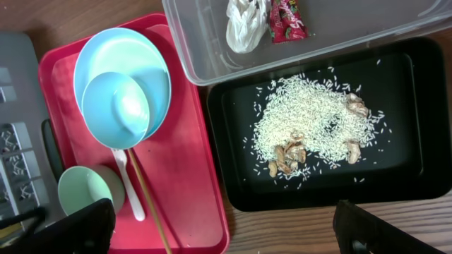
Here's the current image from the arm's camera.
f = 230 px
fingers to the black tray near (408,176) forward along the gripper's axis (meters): 0.176
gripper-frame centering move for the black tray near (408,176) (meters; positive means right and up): (0.244, -0.113)
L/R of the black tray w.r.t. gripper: right
